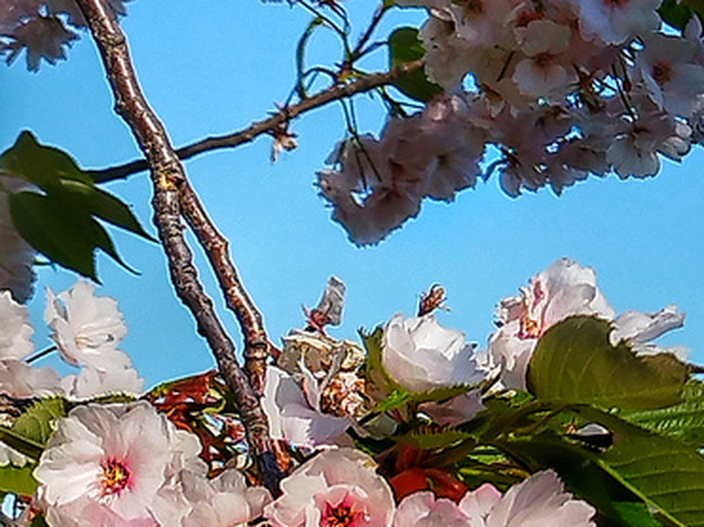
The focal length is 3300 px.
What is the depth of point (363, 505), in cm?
98.0
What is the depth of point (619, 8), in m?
1.239
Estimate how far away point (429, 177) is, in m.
1.374
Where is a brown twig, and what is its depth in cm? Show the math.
Pixel: (272, 120)
Edges: (99, 181), (418, 61)
Span in pixels = √((418 − 99)² + (181 − 61)²) = 341 px
Real span ≈ 14.1 cm
Distance = focal length × real span / span in pixels = 3300 × 14.1 / 341 = 136.5 cm
